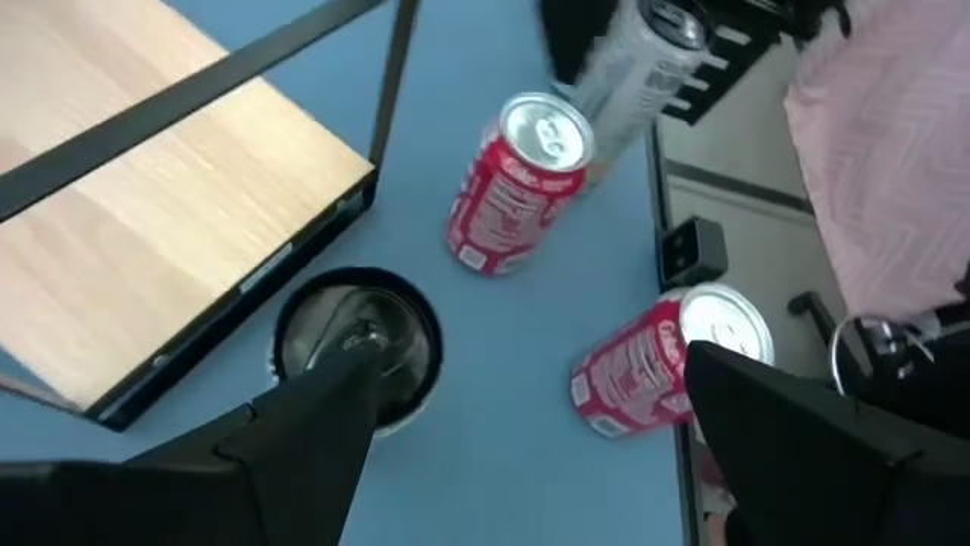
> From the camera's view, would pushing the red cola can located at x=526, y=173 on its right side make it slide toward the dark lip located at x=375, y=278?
yes
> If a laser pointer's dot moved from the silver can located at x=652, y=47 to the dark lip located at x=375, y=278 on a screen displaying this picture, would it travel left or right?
left
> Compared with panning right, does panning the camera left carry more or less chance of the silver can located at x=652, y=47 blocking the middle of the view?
less
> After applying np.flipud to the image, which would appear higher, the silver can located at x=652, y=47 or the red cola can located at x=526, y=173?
the red cola can
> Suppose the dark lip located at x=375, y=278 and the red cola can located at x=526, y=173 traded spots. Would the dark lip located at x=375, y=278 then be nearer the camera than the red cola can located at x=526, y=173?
no
